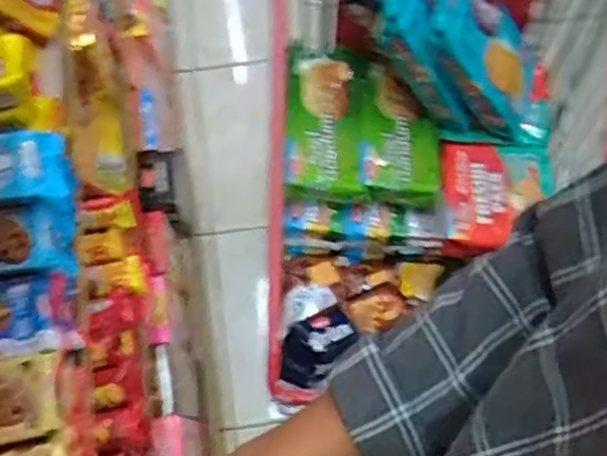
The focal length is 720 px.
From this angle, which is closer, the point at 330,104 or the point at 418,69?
the point at 418,69

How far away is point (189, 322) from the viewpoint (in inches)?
51.32

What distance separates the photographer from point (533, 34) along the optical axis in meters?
0.950

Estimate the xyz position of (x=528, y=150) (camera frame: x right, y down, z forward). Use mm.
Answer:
(285, -99, 902)

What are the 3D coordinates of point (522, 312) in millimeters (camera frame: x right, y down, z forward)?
(121, 46, 397)

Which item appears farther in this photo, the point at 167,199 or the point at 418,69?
the point at 167,199

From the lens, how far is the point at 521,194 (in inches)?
34.78

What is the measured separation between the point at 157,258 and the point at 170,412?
9.46 inches

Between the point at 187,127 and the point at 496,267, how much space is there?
1154 mm

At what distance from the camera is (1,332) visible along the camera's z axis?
0.671 m

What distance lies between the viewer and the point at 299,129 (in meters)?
0.913

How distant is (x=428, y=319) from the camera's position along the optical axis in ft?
1.375

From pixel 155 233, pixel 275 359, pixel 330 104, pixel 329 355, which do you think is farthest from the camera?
pixel 155 233

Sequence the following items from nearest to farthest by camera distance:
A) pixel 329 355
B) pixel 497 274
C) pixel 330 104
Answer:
pixel 497 274, pixel 329 355, pixel 330 104

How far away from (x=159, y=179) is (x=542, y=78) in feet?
2.055

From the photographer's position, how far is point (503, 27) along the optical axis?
0.871 meters

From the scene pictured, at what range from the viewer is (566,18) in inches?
37.21

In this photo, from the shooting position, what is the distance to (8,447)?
0.619m

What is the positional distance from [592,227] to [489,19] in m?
0.544

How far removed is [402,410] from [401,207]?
531 mm

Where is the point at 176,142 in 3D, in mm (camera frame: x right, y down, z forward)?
(-246, -169, 1394)

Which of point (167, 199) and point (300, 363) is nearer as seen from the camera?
point (300, 363)

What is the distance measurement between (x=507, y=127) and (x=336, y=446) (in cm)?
58.7
